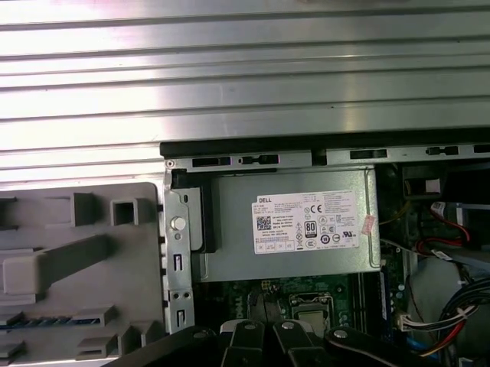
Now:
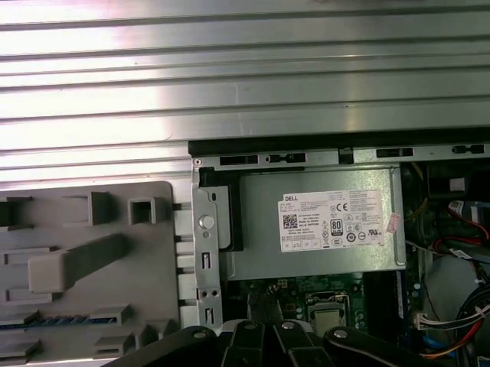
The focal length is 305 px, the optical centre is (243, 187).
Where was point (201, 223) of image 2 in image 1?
[173, 225]
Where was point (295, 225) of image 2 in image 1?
[268, 227]
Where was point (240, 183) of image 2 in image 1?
[212, 184]
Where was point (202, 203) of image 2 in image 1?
[174, 205]
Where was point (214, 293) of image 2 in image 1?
[186, 295]
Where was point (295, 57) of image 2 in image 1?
[280, 58]
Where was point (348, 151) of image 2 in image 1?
[322, 153]
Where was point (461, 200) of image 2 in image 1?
[442, 201]
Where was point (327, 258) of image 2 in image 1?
[301, 259]
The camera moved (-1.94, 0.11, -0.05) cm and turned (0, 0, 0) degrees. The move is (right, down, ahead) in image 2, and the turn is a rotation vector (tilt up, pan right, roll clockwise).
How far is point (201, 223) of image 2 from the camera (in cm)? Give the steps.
Match in image 1: (173, 225)
Lens distortion: small
Without the rotation = (173, 225) rotated by (0, 0, 0) degrees = (173, 225)
Shift in x = 173 - 201 = -28 px
Pixels from centre = 173 - 243 = -70 px
Depth = (focal length * move right - pixels from centre * move ahead) / shift = (305 * (-1.94) - (-70) * (-0.05)) / (-28) = (-591.7 - 3.5) / (-28) = -595.2 / (-28) = 21.3 cm
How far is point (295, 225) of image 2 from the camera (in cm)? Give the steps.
Match in image 1: (268, 227)
Lens distortion: small
Without the rotation = (268, 227) rotated by (0, 0, 0) degrees = (268, 227)
Shift in x = 268 - 295 = -27 px
Pixels from centre = 268 - 243 = 25 px
Depth = (focal length * move right - pixels from centre * move ahead) / shift = (305 * (-1.94) - 25 * (-0.05)) / (-27) = (-591.7 - (-1.25)) / (-27) = -590.45 / (-27) = 21.9 cm
